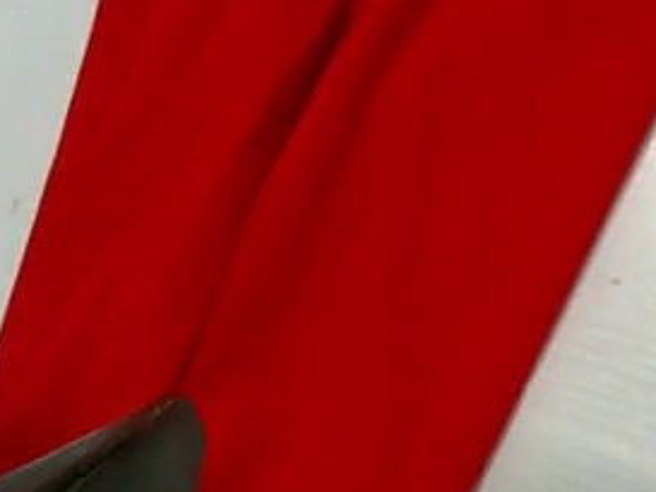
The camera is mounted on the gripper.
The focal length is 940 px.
From the camera's viewpoint, the farther of the spot at (x=315, y=272) and the spot at (x=142, y=10) is the spot at (x=142, y=10).
In camera coordinates, the spot at (x=337, y=469) has a depth of 31.9 cm.
Seen from the camera, the spot at (x=87, y=399) lies at a depth of 38.8 cm.
